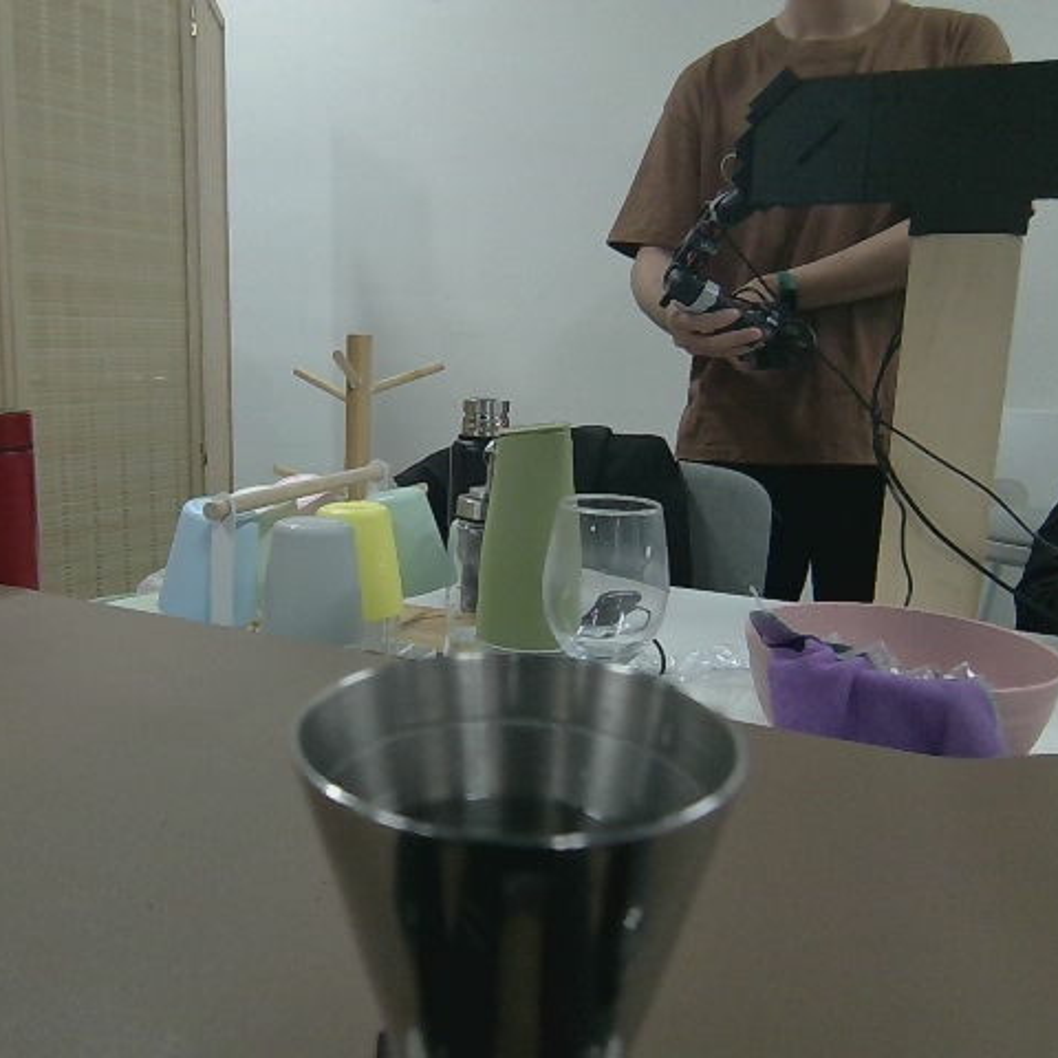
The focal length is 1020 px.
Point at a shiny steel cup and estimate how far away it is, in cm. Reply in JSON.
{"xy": [519, 805], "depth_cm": 23.2}
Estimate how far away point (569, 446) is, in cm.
67.5
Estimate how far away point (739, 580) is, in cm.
132.1
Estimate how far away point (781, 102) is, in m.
1.010
